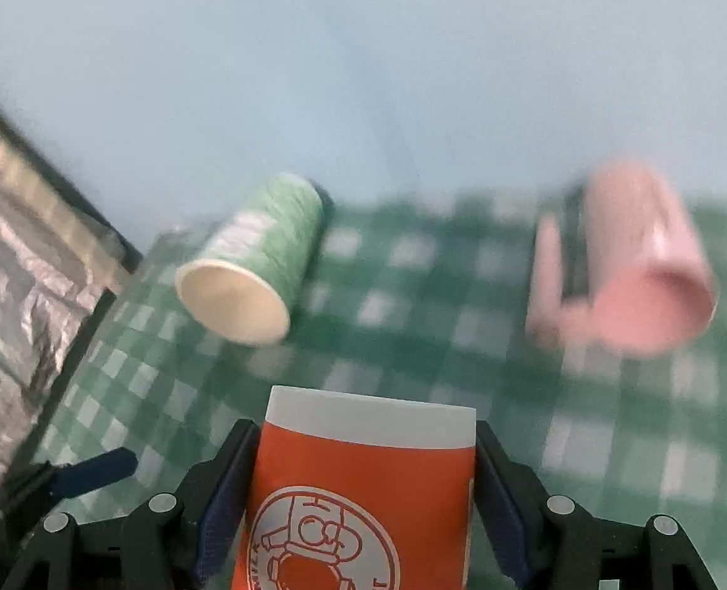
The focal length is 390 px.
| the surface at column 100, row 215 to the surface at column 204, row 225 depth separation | 3 in. |
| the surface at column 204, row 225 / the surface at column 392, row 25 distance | 13 in. |
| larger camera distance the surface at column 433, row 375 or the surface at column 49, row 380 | The surface at column 49, row 380. |
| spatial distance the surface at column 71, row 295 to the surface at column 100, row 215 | 5 in. |
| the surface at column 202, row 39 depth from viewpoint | 10 in. |
